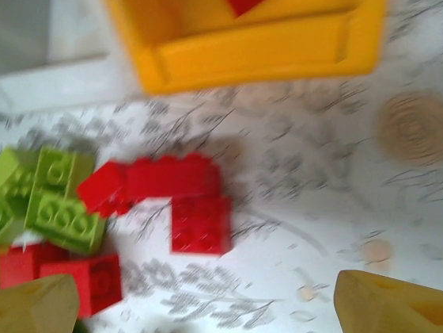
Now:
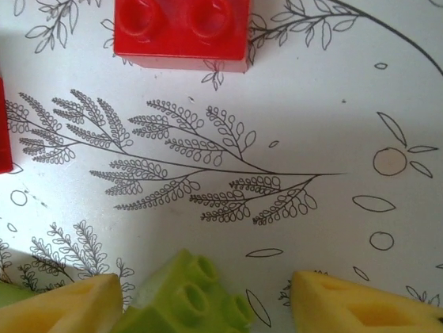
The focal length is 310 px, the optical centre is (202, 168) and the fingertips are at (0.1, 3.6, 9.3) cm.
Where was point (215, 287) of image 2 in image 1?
out of view
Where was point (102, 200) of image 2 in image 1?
[167, 316]
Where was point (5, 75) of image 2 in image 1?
[120, 253]
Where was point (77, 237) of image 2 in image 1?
out of view
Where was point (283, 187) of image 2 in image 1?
[256, 308]
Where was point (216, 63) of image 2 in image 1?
[214, 253]
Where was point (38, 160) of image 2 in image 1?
[135, 295]
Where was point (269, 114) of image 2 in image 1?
[244, 271]
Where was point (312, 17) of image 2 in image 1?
[258, 225]
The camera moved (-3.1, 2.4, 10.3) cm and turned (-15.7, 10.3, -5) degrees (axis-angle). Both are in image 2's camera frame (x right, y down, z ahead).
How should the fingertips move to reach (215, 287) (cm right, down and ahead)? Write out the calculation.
In image 1: out of view, so can't triangulate
Depth ≈ 9.2 cm
Right of the camera = (x - centre x) × depth / focal length = (215 - 202) × 9.2 / 310 = 0.4 cm
Down from the camera = (y - centre y) × depth / focal length = (287 - 168) × 9.2 / 310 = 3.5 cm
Offset = (right, down, depth) - fingertips = (0.4, 3.5, 9.2) - (0.1, 3.6, 9.3) = (0.3, -0.1, -0.1) cm
Between the fingers? yes
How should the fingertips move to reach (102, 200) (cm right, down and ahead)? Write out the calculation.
In image 1: (167, 316)
Lens distortion: small, but the point shifts too little to triangulate reliably
Depth ≈ 10.1 cm
Right of the camera = (x - centre x) × depth / focal length = (102 - 202) × 10.1 / 310 = -3.3 cm
Down from the camera = (y - centre y) × depth / focal length = (200 - 168) × 10.1 / 310 = 1.0 cm
Offset = (right, down, depth) - fingertips = (-3.3, 1.0, 10.1) - (0.1, 3.6, 9.3) = (-3.4, -2.6, 0.8) cm
Between the fingers? no
